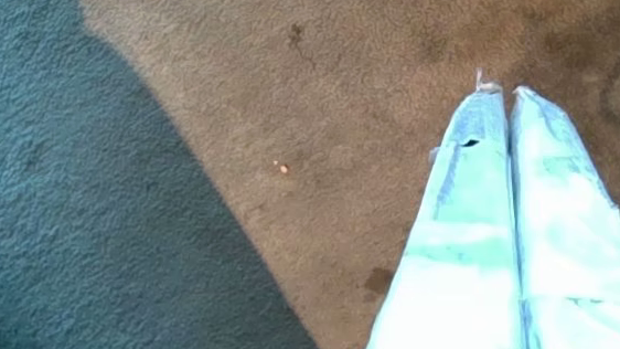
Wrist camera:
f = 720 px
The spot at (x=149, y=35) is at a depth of 0.517 m.
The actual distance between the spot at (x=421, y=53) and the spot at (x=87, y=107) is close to 0.240 m.
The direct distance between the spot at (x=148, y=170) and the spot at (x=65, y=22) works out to 0.116 m.
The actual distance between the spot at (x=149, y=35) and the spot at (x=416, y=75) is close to 0.186 m.
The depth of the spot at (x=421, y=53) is 0.482 m.
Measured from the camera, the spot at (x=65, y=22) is 0.526 m away.
